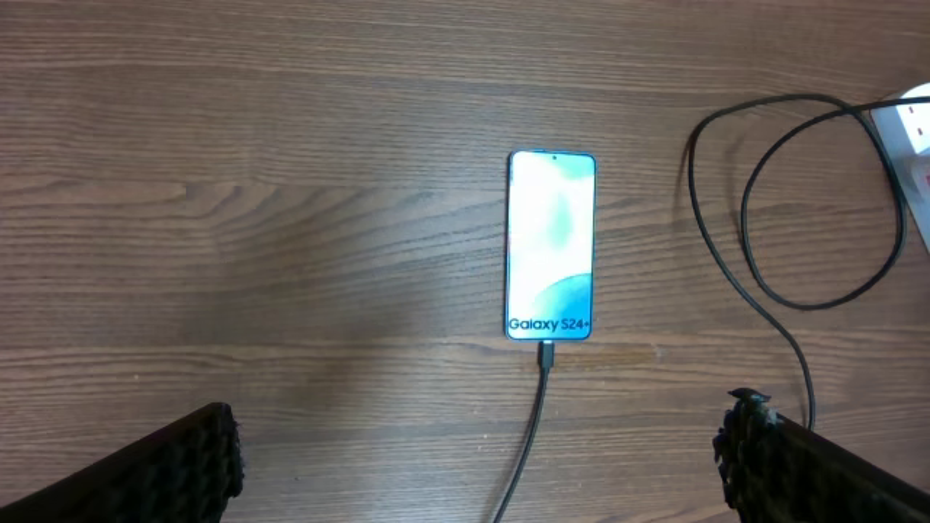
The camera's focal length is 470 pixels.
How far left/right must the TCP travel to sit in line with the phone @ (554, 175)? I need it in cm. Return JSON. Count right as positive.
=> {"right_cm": 7.3}
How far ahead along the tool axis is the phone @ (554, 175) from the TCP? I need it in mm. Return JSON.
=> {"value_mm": 316}
